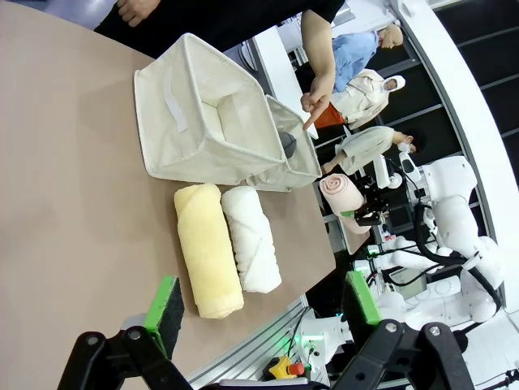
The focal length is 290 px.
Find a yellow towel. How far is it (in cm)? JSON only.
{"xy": [203, 227], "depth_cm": 44.1}
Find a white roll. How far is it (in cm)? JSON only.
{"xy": [249, 227], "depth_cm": 55.4}
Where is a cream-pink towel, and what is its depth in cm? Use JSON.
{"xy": [343, 197], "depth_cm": 65.3}
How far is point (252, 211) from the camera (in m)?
0.567
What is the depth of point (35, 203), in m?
0.269
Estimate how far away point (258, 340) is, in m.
0.788
